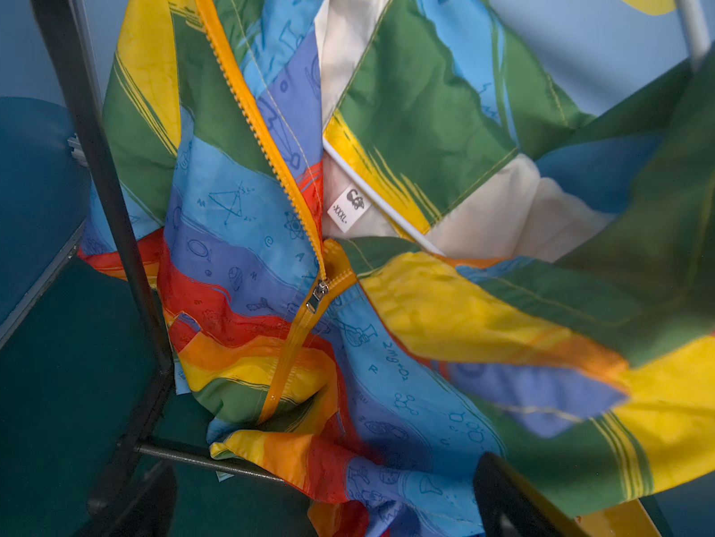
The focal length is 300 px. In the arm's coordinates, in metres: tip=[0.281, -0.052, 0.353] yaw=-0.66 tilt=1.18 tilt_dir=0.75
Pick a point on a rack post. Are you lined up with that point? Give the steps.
Rack post: at (105, 186)
Where the gripper would land if it went straight down: (219, 524)
Error right in the picture ≈ -0.132 m
Error up in the picture ≈ 0.153 m
Picture right, in the arm's axes = (cos(yaw), sin(yaw)) = (cos(-0.66), sin(-0.66)) = (0.790, -0.613)
Picture up, in the arm's axes = (-sin(yaw), cos(yaw)) = (0.613, 0.790)
Move = error right · picture right + error up · picture up = -0.132 · (0.790, -0.613) + 0.153 · (0.613, 0.790) = (-0.010, 0.202) m
Goal = tip + move = (0.281, -0.052) + (-0.010, 0.202) = (0.271, 0.150) m
Length of the move = √((-0.010)² + 0.202²) = 0.202 m
Lined up (within 0.02 m)? 0.202 ≥ 0.02, so no
